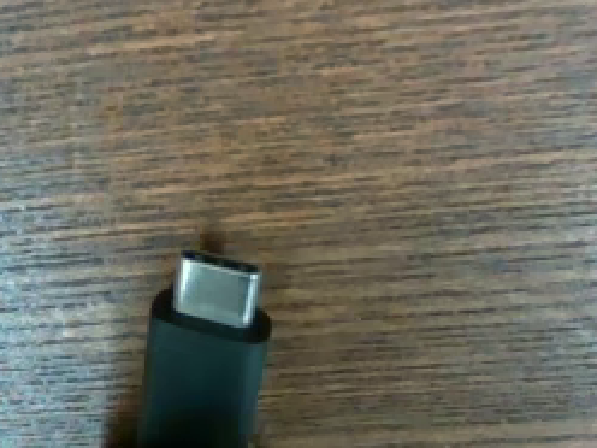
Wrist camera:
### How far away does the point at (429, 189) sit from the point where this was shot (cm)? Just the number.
7.8

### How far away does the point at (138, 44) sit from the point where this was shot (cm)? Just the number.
6.9

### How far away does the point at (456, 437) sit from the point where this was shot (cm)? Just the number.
9.3

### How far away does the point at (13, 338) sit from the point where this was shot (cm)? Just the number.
8.3

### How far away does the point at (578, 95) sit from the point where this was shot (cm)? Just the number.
7.4

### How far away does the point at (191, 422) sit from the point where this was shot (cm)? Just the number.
8.5

